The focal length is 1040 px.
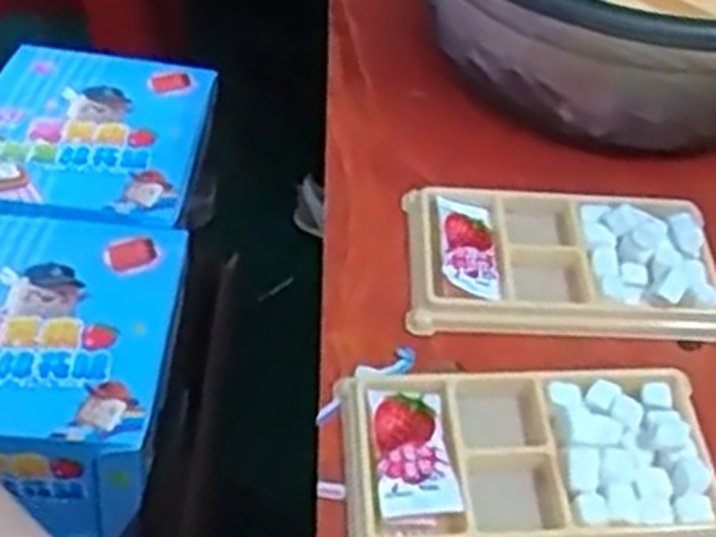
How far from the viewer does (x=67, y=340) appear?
0.58 m

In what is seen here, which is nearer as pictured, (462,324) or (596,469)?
(596,469)

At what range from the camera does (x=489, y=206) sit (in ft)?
1.50

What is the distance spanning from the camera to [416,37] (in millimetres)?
547

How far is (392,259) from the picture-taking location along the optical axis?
17.82 inches

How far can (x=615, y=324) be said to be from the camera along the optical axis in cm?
42.3

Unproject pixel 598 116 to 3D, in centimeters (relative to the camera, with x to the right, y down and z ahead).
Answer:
(11.8, -7.5, 49.9)

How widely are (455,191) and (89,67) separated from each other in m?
0.39

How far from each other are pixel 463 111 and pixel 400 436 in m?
0.20

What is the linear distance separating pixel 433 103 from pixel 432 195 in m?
0.07

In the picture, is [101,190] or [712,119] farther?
[101,190]

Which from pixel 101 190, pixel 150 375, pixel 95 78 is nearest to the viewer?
pixel 150 375

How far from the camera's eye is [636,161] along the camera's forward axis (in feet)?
1.64

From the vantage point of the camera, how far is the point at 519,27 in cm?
46.3

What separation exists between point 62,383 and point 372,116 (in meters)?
0.21

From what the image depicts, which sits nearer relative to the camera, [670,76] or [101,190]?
[670,76]

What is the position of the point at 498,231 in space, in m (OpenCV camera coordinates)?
(0.062, -0.016, 0.451)

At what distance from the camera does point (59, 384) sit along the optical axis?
558mm

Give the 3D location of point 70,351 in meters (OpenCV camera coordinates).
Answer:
(-0.151, 0.043, 0.568)

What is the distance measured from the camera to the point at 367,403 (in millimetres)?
386

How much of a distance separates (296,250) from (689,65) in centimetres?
91.4

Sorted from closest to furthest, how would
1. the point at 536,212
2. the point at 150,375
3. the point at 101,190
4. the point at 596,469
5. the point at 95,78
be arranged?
the point at 596,469 < the point at 536,212 < the point at 150,375 < the point at 101,190 < the point at 95,78

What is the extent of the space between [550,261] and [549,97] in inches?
3.53
